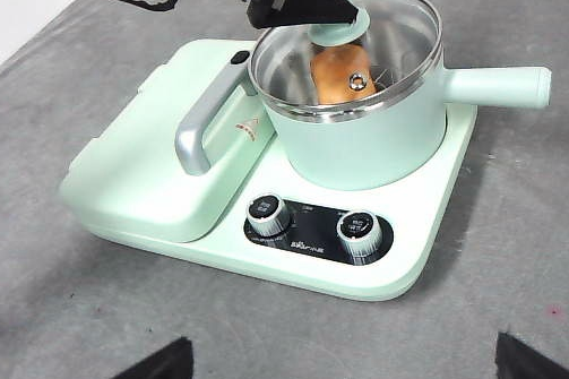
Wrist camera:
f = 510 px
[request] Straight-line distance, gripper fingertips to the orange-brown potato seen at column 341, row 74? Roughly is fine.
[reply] ~0.32 meters
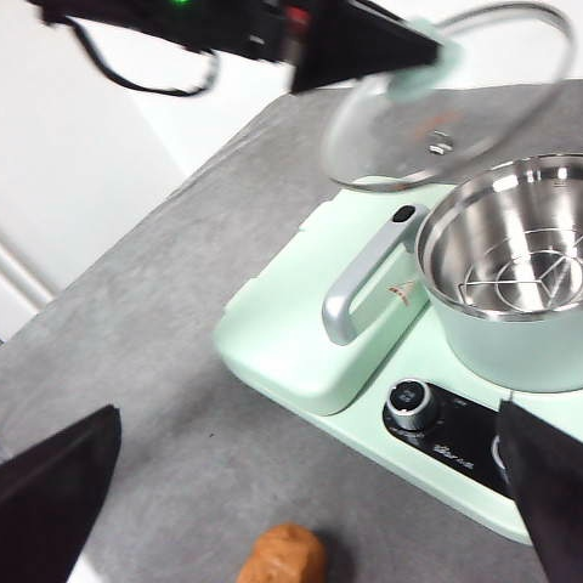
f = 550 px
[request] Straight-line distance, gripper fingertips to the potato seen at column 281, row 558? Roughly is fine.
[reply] ~0.30 meters
